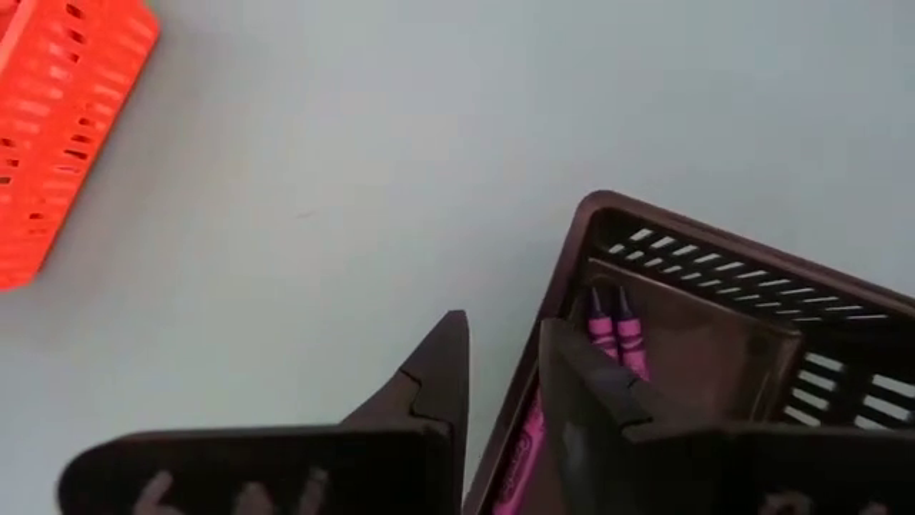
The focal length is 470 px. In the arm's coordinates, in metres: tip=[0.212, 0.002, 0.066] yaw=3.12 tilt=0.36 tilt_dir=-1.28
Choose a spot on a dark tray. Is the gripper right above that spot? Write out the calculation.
Dark tray: at (715, 322)
Where the gripper would land: (509, 304)
Offset right in the picture ≈ 0.077 m
Offset up in the picture ≈ -0.006 m
Picture right, in the arm's axes = (cos(yaw), sin(yaw)) = (cos(3.12), sin(3.12)) = (-1.000, 0.022)
Picture up, in the arm's axes = (-sin(yaw), cos(yaw)) = (-0.022, -1.000)
Move = offset right × picture right + offset up × picture up = 0.077 × (-1.000, 0.022) + (-0.006) × (-0.022, -1.000) = (-0.077, 0.008) m
Target = tip + move = (0.212, 0.002) + (-0.077, 0.008) = (0.135, 0.010) m
Distance to move = √((-0.077)² + 0.008²) = 0.077 m
Lined up (within 0.02 m)? 0.077 ≥ 0.02, so no
